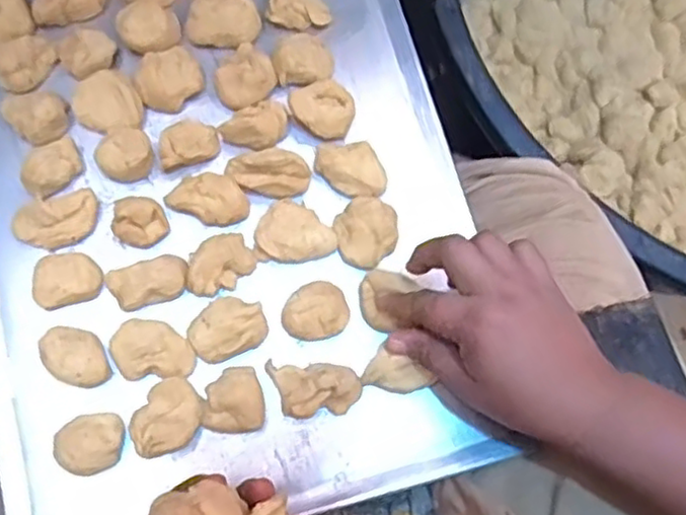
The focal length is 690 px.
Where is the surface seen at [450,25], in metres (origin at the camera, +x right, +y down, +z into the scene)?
(0.092, -0.202, 0.619)

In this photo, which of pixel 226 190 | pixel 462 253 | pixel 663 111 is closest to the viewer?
pixel 462 253

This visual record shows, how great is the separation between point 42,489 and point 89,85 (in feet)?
0.852

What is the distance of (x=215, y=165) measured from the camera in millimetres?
465

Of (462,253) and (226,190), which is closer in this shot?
(462,253)

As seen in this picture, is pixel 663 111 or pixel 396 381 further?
pixel 663 111

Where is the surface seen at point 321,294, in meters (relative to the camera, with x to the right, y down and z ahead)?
(-0.014, 0.024, 0.440)

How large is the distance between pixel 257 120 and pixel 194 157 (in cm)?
4.9

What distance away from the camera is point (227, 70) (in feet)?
1.517

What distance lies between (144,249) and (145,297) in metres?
0.037

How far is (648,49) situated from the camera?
89.1 cm

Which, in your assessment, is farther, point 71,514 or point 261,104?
point 261,104

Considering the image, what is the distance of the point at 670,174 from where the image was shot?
0.828 m

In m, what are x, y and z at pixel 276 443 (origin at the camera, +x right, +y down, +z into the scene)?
(-0.042, 0.116, 0.426)

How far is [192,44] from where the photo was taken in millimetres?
481

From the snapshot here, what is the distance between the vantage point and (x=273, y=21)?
489 millimetres

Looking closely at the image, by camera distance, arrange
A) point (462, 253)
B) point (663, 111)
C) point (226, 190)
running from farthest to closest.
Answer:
point (663, 111)
point (226, 190)
point (462, 253)

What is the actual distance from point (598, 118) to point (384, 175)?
18.62 inches

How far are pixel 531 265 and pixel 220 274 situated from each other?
190mm

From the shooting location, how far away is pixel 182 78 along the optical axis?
462mm

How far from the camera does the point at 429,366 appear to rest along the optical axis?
420 millimetres

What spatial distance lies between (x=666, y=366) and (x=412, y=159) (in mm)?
215

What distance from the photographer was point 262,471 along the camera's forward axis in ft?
1.372
